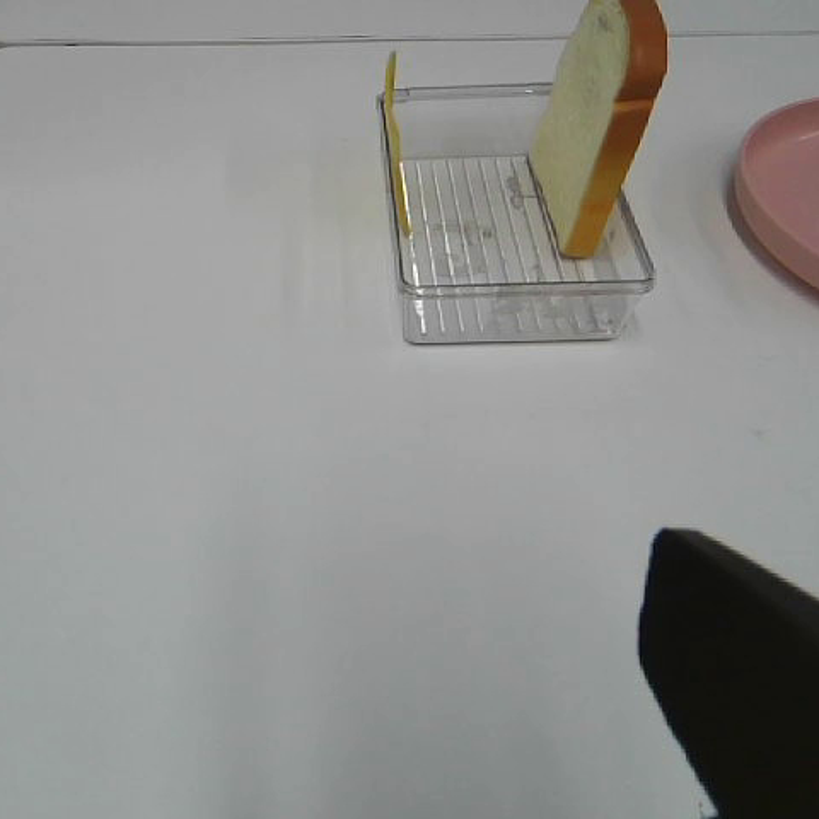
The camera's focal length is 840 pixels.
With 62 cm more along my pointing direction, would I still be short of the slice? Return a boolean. false
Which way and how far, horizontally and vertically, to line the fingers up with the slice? right by 16.8 cm / up by 6.4 cm
